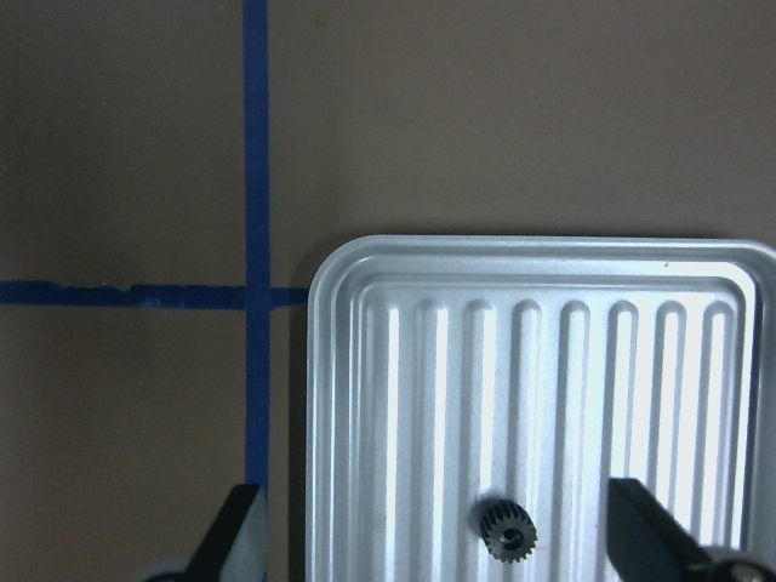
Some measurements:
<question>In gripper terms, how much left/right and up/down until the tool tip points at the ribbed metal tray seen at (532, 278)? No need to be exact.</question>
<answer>Right by 5 cm; up by 5 cm</answer>
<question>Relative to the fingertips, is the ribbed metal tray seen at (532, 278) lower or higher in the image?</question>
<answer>Higher</answer>
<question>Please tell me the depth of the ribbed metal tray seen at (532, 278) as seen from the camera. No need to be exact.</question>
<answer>23 cm</answer>
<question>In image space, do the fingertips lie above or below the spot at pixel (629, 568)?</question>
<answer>Above</answer>
